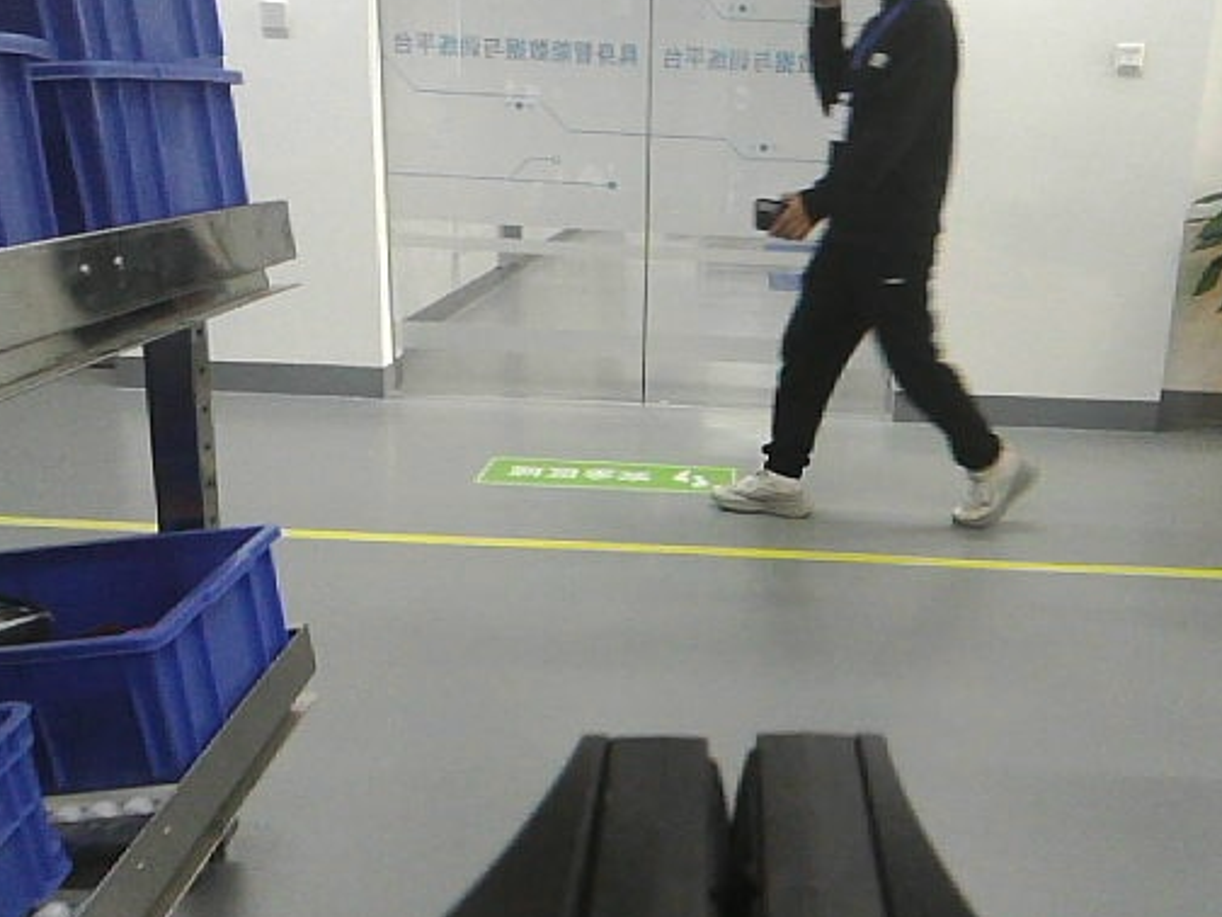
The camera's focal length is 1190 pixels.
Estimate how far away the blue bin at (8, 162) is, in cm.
84.7
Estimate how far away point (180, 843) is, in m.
1.112
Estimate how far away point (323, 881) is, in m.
1.624
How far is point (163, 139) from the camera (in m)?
1.125
